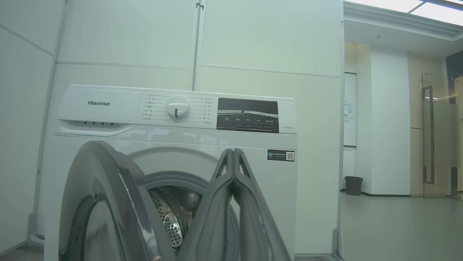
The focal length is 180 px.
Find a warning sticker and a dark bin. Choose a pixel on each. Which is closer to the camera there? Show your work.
Warning sticker: pixel (275, 155), depth ~ 41.3 cm
Dark bin: pixel (352, 180), depth ~ 315.8 cm
Comparison: 41.3 < 315.8
Closer to the camera: warning sticker
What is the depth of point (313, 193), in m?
1.087
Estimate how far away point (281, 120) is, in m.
0.429
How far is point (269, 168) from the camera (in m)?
0.409
